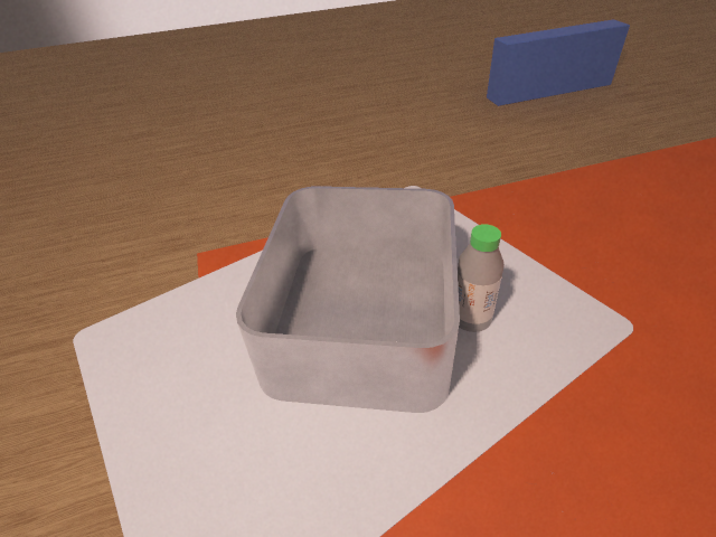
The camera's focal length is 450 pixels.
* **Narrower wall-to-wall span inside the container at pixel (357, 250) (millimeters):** 202 mm
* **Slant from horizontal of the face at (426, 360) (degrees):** 90°
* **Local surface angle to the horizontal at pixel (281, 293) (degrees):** 89°
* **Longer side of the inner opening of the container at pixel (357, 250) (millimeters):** 245 mm
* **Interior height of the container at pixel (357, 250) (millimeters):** 102 mm
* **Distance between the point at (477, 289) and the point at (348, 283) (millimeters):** 181 mm
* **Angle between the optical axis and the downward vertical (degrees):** 48°
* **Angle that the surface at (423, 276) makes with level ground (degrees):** 0°
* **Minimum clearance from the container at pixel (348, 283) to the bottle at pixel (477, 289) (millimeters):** 4 mm
